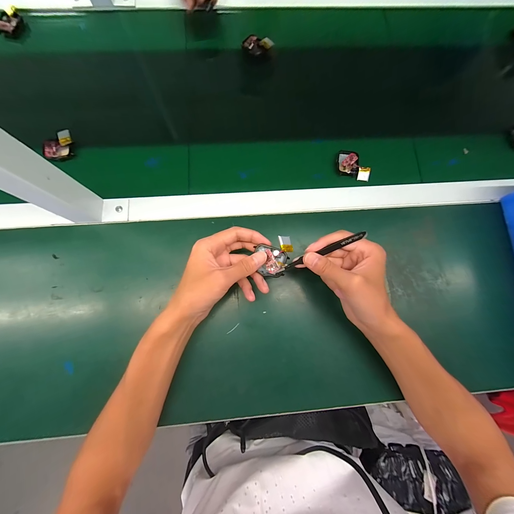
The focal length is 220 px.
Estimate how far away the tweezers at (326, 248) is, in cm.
27.3
